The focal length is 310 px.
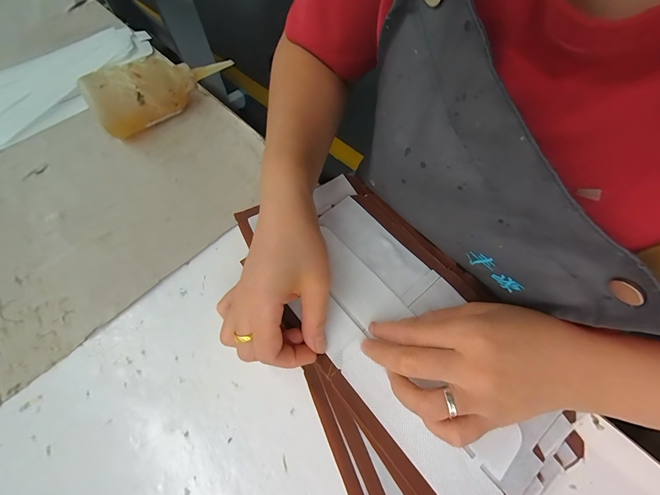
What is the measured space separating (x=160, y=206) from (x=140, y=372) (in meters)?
0.158

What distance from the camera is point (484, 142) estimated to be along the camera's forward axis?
0.155 metres

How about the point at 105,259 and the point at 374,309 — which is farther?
the point at 105,259

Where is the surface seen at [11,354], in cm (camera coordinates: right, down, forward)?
(-25.7, 8.6, 25.2)

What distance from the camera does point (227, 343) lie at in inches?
8.95

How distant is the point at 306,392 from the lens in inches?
9.01

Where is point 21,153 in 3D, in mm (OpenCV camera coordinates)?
(-364, -111, 363)

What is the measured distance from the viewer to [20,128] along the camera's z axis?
376mm

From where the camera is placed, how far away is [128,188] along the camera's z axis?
13.03 inches

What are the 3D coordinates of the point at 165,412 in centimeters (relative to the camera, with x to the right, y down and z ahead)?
(-12.0, 12.1, 23.0)

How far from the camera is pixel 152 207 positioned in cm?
31.7

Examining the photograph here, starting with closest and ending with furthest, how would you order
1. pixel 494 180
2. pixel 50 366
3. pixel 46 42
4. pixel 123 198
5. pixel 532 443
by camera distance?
pixel 494 180, pixel 532 443, pixel 50 366, pixel 123 198, pixel 46 42

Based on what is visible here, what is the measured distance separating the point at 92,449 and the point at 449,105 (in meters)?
0.321

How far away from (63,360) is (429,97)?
33.1 cm

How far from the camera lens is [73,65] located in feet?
1.327

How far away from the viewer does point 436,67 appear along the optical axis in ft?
0.560

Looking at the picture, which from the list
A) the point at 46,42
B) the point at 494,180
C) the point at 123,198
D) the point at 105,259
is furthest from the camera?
the point at 46,42

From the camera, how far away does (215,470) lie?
8.35 inches

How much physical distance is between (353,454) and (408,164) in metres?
0.196

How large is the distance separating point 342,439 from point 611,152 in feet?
0.722

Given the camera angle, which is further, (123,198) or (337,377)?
(123,198)

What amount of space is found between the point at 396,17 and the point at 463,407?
23.1 cm

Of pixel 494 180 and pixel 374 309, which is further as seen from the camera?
pixel 374 309
